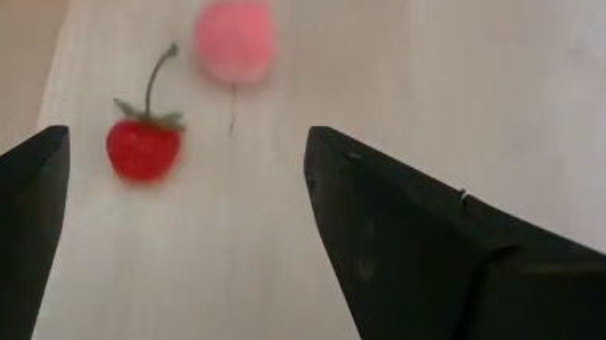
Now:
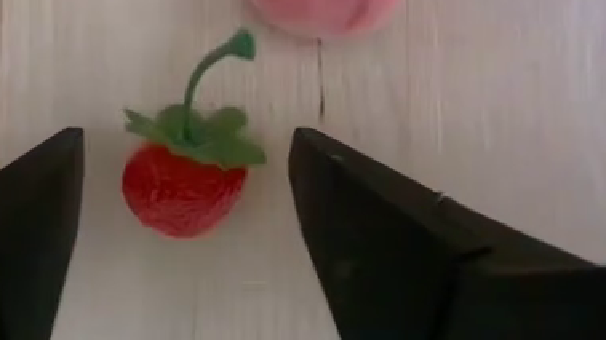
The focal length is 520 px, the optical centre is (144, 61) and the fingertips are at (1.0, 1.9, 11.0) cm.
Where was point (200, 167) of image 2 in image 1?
[150, 128]
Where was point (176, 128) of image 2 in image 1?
[141, 107]
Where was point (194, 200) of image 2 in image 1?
[148, 154]
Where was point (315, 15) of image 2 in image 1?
[225, 64]
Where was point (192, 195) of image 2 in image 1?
[147, 151]
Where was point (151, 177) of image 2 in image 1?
[123, 140]
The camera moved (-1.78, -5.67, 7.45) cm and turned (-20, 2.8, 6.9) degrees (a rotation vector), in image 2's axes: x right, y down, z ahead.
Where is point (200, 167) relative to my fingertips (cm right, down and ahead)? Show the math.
Match in image 1: (150, 128)
Lens distortion: small
Without the rotation = (150, 128) rotated by (20, -2.8, -6.9) degrees = (121, -55)
Shift in y = -55 − 167 = -222 px
Pixels from centre = -55 − 61 = -116 px
Depth = (focal length × move down − pixels from centre × move ahead) ÷ shift = (520 × (-5.67) − (-116) × 7.45) ÷ (-222) = (-2948.4 − (-864.2)) ÷ (-222) = -2084.2 ÷ (-222) = 9.4 cm
Right of the camera = (x − centre x) × depth ÷ focal length = (200 − 144) × 9.4 ÷ 520 = 1.0 cm
Down from the camera = (y − centre y) × depth ÷ focal length = (167 − 61) × 9.4 ÷ 520 = 1.9 cm
From the fingertips = (right, down, depth) − fingertips = (1.0, 1.9, 9.4) − (1.0, 1.9, 11.0) = (0.0, 0.0, -1.6) cm
Between the fingers? yes
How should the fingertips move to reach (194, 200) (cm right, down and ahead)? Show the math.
Match in image 1: (148, 154)
Lens distortion: small
Without the rotation = (148, 154) rotated by (20, -2.8, -6.9) degrees = (122, -29)
Shift in y = -29 − 200 = -229 px
Pixels from centre = -29 − 61 = -90 px
Depth = (focal length × move down − pixels from centre × move ahead) ÷ shift = (520 × (-5.67) − (-90) × 7.45) ÷ (-229) = (-2948.4 − (-670.5)) ÷ (-229) = -2277.9 ÷ (-229) = 9.9 cm
Right of the camera = (x − centre x) × depth ÷ focal length = (194 − 144) × 9.9 ÷ 520 = 1.0 cm
Down from the camera = (y − centre y) × depth ÷ focal length = (200 − 61) × 9.9 ÷ 520 = 2.6 cm
From the fingertips = (right, down, depth) − fingertips = (1.0, 2.6, 9.9) − (1.0, 1.9, 11.0) = (0.0, 0.7, -1.1) cm
Between the fingers? yes
